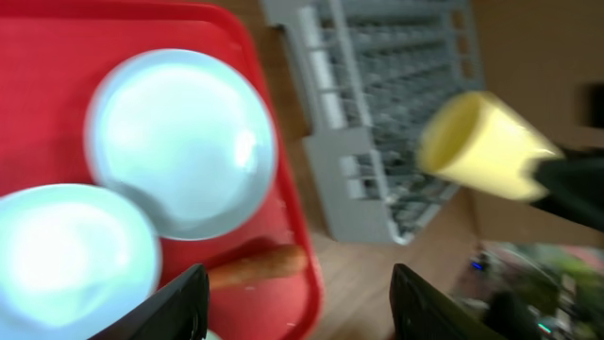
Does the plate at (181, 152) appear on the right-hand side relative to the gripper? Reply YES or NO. NO
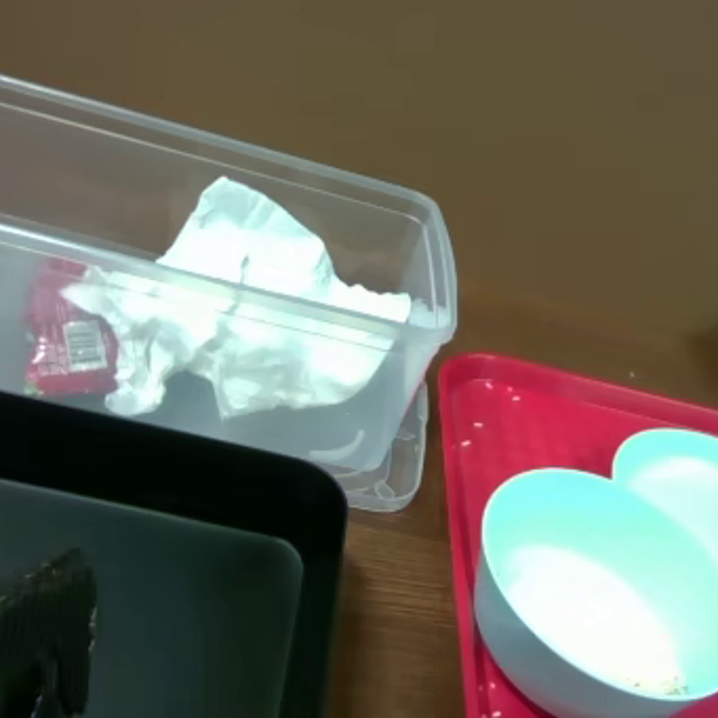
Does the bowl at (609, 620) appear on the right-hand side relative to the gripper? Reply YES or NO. YES
